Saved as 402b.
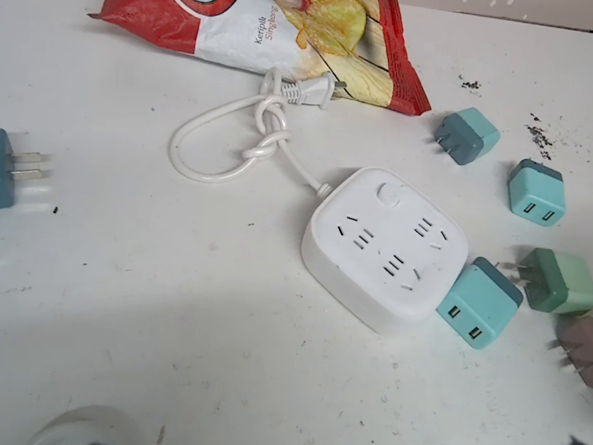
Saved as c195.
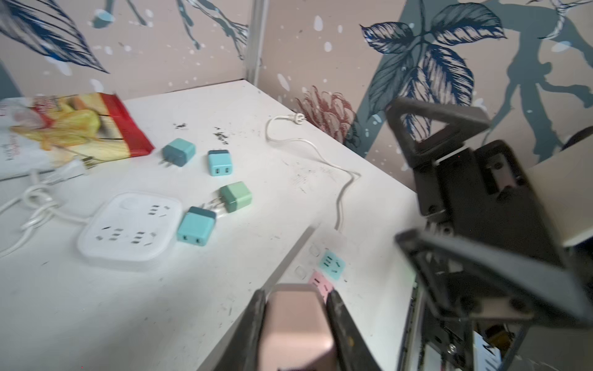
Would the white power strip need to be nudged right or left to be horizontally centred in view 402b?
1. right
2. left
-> 2
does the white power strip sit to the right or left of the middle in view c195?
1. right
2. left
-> 2
